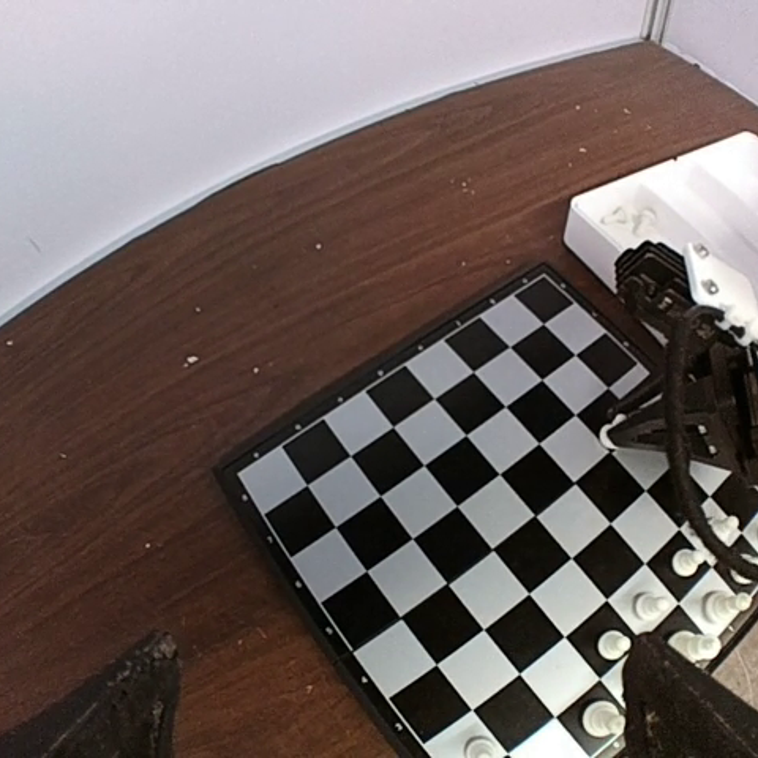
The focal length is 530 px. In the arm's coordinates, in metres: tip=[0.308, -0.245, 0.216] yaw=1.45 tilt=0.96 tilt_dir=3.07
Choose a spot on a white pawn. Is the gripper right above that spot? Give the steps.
White pawn: pixel (602, 719)
Spot straight below the gripper: (426, 674)
Gap right in the picture ≈ 0.093 m
Gap up in the picture ≈ -0.031 m
Picture right, in the arm's axes = (cos(yaw), sin(yaw)) = (cos(1.45), sin(1.45)) = (0.121, 0.993)
Picture up, in the arm's axes = (-sin(yaw), cos(yaw)) = (-0.993, 0.121)
Move = gap right × picture right + gap up × picture up = 0.093 × (0.121, 0.993) + (-0.031) × (-0.993, 0.121) = (0.042, 0.089) m
Goal = tip + move = (0.308, -0.245) + (0.042, 0.089) = (0.350, -0.156) m
Length of the move = √(0.042² + 0.089²) = 0.098 m
Lined up (within 0.02 m)? 0.098 ≥ 0.02, so no
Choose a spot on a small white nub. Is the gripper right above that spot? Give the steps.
Small white nub: pixel (648, 607)
Spot straight below the gripper: (426, 674)
Gap right in the picture ≈ 0.122 m
Gap up in the picture ≈ 0.028 m
Picture right, in the arm's axes = (cos(yaw), sin(yaw)) = (cos(1.45), sin(1.45)) = (0.121, 0.993)
Picture up, in the arm's axes = (-sin(yaw), cos(yaw)) = (-0.993, 0.121)
Move = gap right × picture right + gap up × picture up = 0.122 × (0.121, 0.993) + 0.028 × (-0.993, 0.121) = (-0.013, 0.125) m
Goal = tip + move = (0.308, -0.245) + (-0.013, 0.125) = (0.295, -0.120) m
Length of the move = √((-0.013)² + 0.125²) = 0.126 m
Lined up (within 0.02 m)? 0.126 ≥ 0.02, so no
